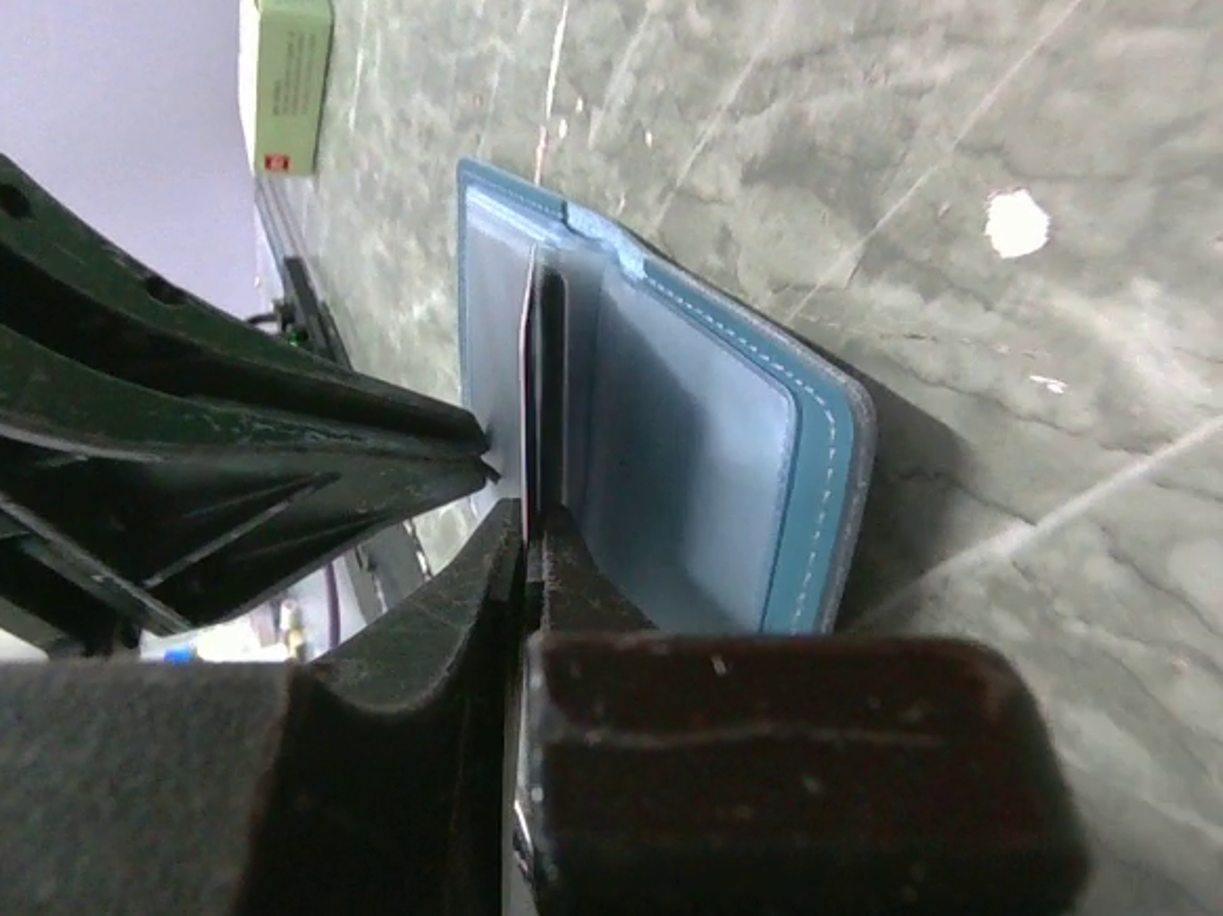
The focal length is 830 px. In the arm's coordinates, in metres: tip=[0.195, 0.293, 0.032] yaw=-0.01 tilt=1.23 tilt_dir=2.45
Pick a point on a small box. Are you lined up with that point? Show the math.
Small box: at (288, 45)
Going straight down, the gripper lands at: (634, 496)
Offset right in the image: about -0.293 m
Offset up in the image: about 0.126 m
Image right, in the arm's axes = (cos(yaw), sin(yaw)) = (cos(-0.01), sin(-0.01)) = (1.000, -0.010)
Image up, in the arm's axes = (-sin(yaw), cos(yaw)) = (0.010, 1.000)
Move = offset right * image right + offset up * image up = -0.293 * (1.000, -0.010) + 0.126 * (0.010, 1.000) = (-0.292, 0.129) m
Goal = tip + move = (0.195, 0.293) + (-0.292, 0.129) = (-0.097, 0.422) m
Distance to move = sqrt((-0.292)^2 + 0.129^2) = 0.319 m
Lined up (within 0.02 m)? 0.319 >= 0.02, so no
